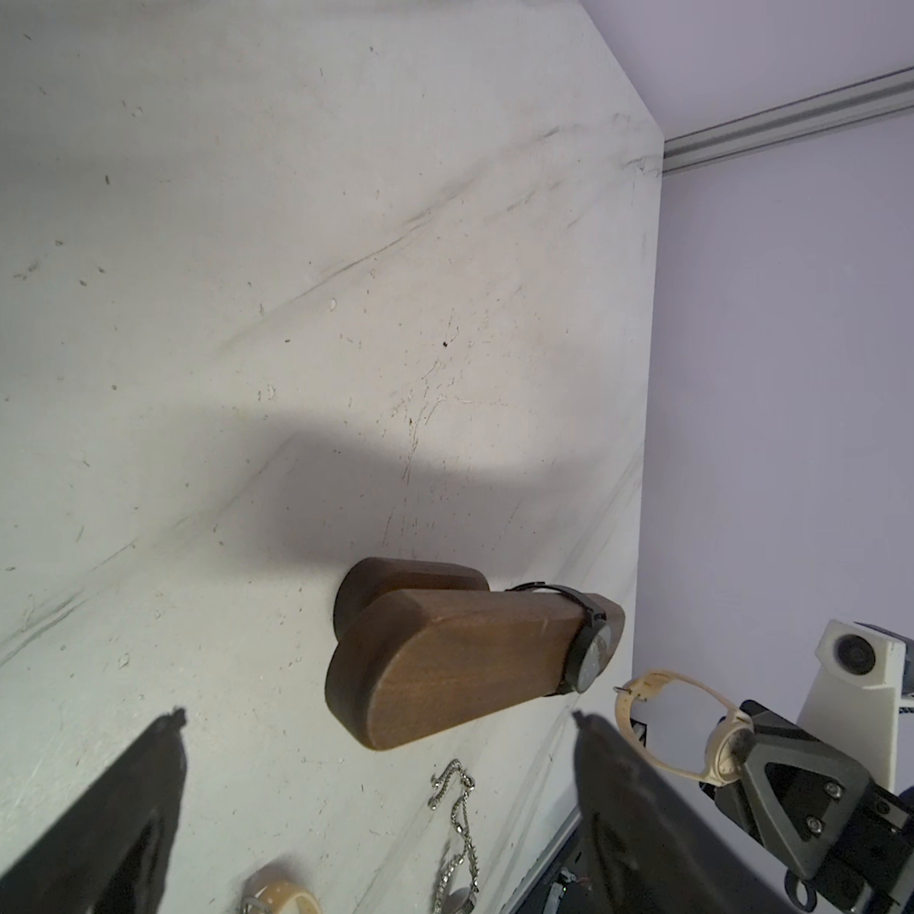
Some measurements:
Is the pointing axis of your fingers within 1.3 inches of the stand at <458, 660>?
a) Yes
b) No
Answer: b)
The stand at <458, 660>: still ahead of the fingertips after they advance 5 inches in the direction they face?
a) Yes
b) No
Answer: b)
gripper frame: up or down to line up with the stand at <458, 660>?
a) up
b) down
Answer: b)
